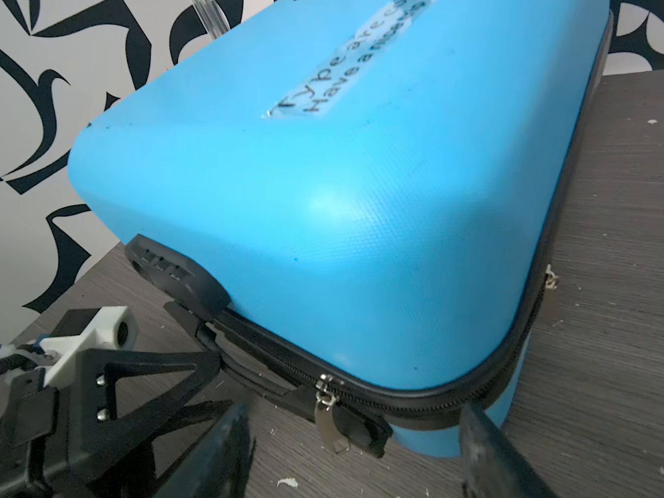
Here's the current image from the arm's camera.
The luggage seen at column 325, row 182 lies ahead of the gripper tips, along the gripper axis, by 3 centimeters.
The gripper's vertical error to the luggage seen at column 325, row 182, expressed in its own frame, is 6 centimeters up.
